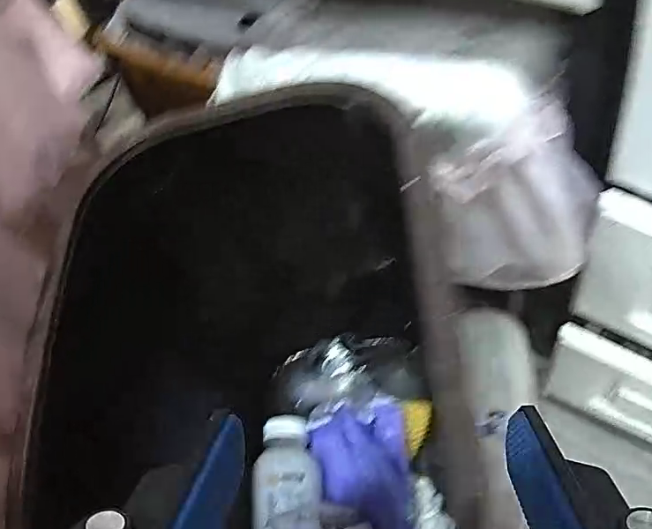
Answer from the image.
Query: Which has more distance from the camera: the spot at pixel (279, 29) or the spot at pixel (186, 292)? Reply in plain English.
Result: The spot at pixel (279, 29) is more distant.
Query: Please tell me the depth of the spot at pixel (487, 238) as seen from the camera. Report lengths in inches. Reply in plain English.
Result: It's 16.2in away.
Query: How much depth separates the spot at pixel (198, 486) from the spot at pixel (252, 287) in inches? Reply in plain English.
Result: 13.5in behind.
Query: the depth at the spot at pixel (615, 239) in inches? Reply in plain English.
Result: About 14.2in from the camera.
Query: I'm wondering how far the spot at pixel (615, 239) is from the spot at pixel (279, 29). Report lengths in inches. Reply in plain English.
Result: That's roughly 15.1in.
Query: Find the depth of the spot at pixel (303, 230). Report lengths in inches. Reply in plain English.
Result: Somewhere near 15.0in.
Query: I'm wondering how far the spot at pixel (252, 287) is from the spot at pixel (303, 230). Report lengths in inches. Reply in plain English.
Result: Around 3.0in.
